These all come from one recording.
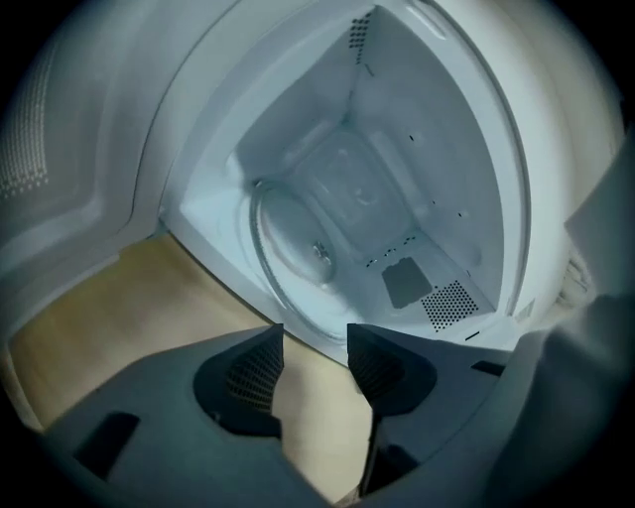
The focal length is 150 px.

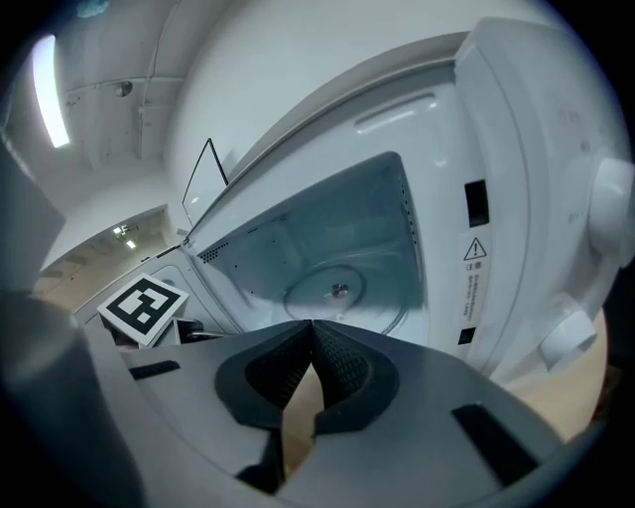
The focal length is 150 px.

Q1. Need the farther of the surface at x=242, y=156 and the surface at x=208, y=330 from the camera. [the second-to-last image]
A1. The surface at x=242, y=156.

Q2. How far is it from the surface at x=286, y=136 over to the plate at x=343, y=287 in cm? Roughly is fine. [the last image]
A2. 27 cm.

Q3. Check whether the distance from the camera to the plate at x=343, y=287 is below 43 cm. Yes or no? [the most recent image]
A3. Yes.

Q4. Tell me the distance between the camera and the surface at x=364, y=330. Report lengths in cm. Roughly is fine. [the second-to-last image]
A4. 8 cm.

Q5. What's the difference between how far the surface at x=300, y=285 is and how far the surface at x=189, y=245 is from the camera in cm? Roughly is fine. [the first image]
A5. 7 cm.

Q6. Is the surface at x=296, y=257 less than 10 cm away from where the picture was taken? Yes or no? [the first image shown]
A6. No.

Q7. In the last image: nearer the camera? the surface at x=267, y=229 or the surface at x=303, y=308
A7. The surface at x=303, y=308.

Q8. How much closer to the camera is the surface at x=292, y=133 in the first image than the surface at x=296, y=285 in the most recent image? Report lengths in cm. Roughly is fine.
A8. 18 cm.

